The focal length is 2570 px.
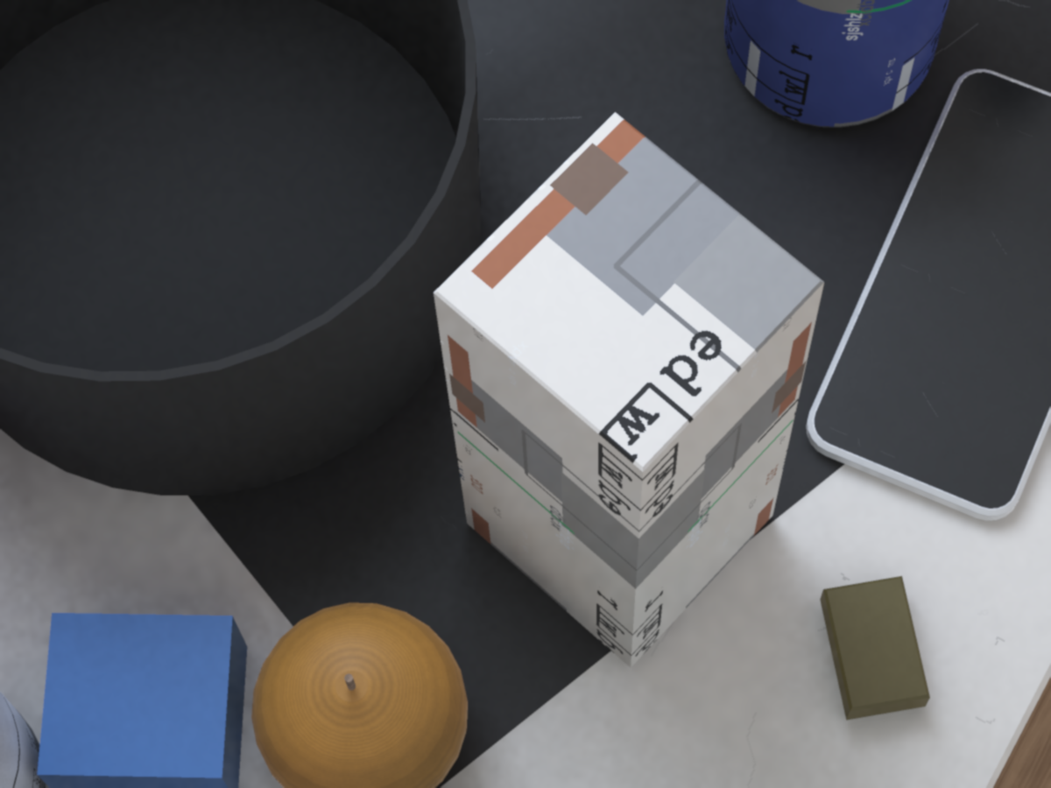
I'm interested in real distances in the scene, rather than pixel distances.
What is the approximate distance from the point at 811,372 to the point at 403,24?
0.598 feet

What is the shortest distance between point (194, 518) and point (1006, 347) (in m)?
0.275

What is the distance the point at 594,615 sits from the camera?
2.651 ft

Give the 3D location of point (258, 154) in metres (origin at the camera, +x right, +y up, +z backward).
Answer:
(-0.092, 0.083, -0.889)

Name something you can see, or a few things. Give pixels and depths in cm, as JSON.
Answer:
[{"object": "block", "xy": [143, 701], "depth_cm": 78.9}]

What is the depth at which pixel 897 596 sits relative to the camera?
32.25 inches

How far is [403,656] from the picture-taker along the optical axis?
0.771 metres

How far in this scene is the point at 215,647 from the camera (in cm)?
79.4

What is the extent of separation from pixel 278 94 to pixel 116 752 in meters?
0.245

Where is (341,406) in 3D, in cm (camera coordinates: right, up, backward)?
(-5.8, -0.4, -81.5)

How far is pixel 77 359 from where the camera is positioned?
0.864m

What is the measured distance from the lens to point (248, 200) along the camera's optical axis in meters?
0.883

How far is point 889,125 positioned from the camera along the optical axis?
89.2 cm

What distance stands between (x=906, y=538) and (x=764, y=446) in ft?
0.366

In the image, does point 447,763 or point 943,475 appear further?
point 943,475

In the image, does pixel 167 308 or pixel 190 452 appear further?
pixel 167 308

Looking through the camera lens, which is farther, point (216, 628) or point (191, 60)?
point (191, 60)

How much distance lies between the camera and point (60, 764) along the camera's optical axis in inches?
30.81
